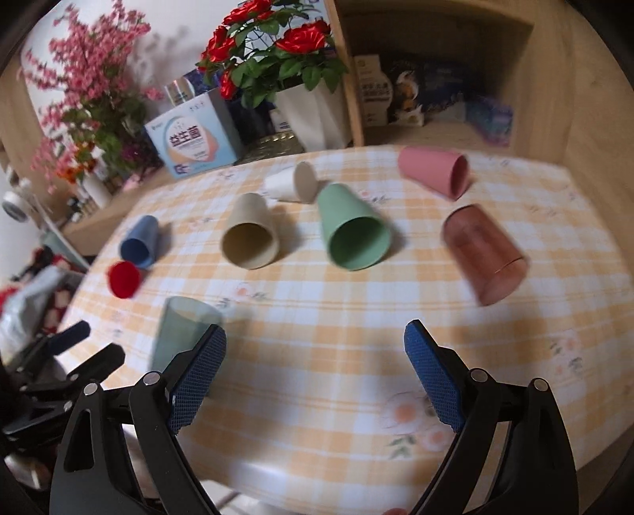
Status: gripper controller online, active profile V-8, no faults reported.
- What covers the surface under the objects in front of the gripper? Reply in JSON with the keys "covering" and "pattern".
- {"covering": "tablecloth", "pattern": "checked with flowers"}
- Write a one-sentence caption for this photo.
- A two-fingered gripper faces a table scattered with colourful items, with flowers and shelves behind.
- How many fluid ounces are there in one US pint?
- 16 fluid ounces
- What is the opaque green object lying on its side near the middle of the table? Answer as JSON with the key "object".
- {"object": "cup"}
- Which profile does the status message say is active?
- V-8
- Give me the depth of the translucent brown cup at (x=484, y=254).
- 18.7cm
